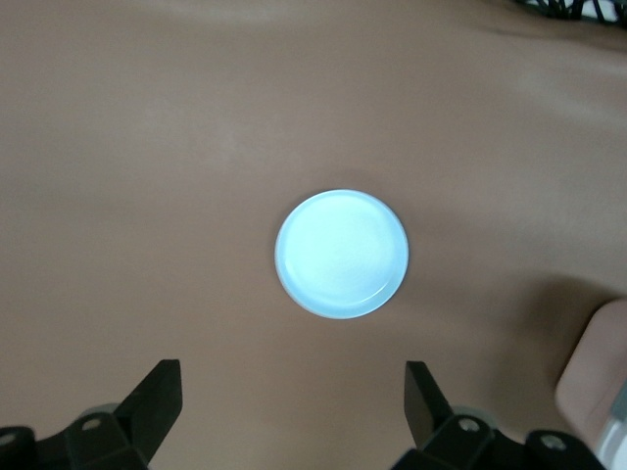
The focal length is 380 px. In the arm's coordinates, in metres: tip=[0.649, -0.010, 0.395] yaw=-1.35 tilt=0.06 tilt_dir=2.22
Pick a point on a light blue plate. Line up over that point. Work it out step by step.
Light blue plate: pixel (343, 249)
Going straight down, the gripper lands at: (325, 251)
Error right in the image: about 0.025 m
Error up in the image: about 0.003 m
Image right, in the arm's axes = (cos(yaw), sin(yaw)) = (cos(-1.35), sin(-1.35)) = (0.219, -0.976)
Image up, in the arm's axes = (-sin(yaw), cos(yaw)) = (0.976, 0.219)
Move = error right * image right + error up * image up = 0.025 * (0.219, -0.976) + 0.003 * (0.976, 0.219) = (0.008, -0.024) m
Goal = tip + move = (0.649, -0.010) + (0.008, -0.024) = (0.657, -0.034) m
Length of the move = sqrt(0.008^2 + (-0.024)^2) = 0.025 m
Lined up to begin with (within 0.02 m)? 0.025 >= 0.02, so no
